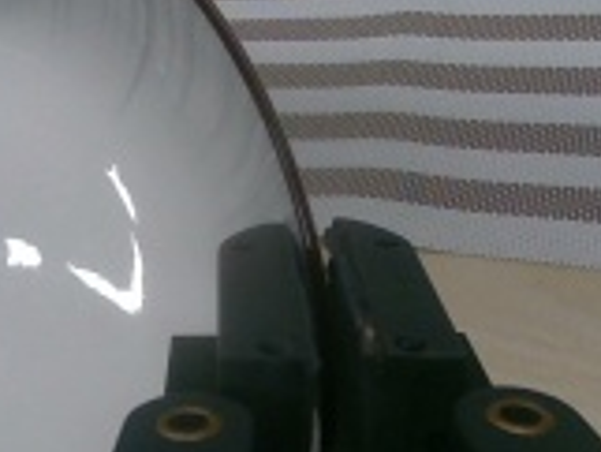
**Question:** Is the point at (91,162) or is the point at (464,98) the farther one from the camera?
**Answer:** the point at (464,98)

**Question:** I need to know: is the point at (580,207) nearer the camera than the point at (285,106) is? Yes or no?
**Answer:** yes

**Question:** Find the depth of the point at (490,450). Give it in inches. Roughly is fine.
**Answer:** 3 in

